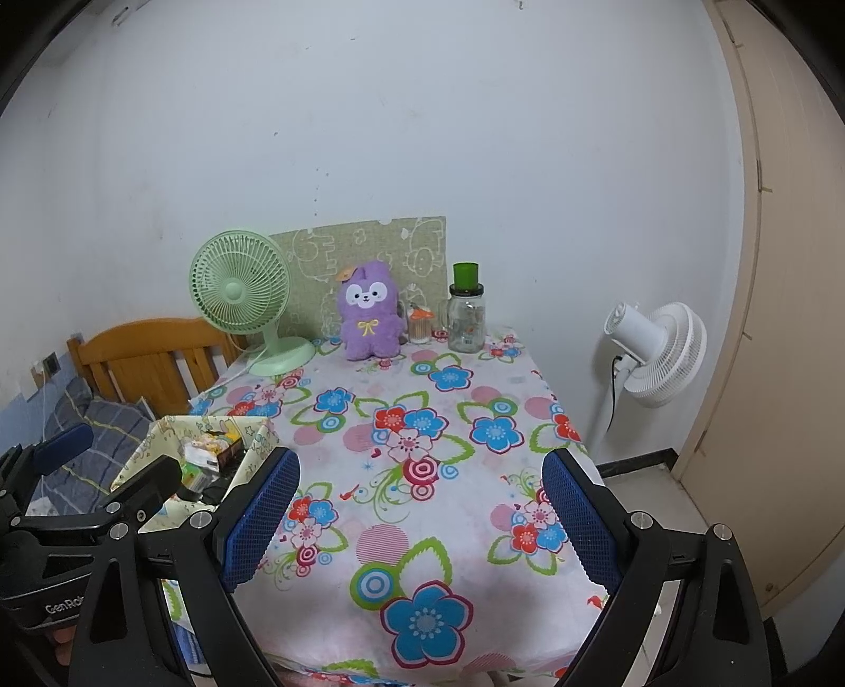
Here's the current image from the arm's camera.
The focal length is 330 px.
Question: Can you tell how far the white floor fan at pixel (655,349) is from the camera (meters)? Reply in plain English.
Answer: Relative to the camera, the white floor fan at pixel (655,349) sits at a depth of 0.646 meters.

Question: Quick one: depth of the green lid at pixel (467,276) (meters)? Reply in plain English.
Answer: The range from the camera to the green lid at pixel (467,276) is 0.632 meters.

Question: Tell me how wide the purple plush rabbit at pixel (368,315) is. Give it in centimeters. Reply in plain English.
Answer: The purple plush rabbit at pixel (368,315) has a width of 13.0 centimeters.

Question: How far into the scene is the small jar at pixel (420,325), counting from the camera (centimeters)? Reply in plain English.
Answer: In camera coordinates, the small jar at pixel (420,325) has a depth of 73.4 centimeters.

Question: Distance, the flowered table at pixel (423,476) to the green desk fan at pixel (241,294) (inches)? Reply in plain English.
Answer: From the flowered table at pixel (423,476) to the green desk fan at pixel (241,294) it is 17.8 inches.

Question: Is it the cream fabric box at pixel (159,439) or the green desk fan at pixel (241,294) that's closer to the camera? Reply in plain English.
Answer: For the cream fabric box at pixel (159,439) versus the green desk fan at pixel (241,294), closer to the camera is the cream fabric box.

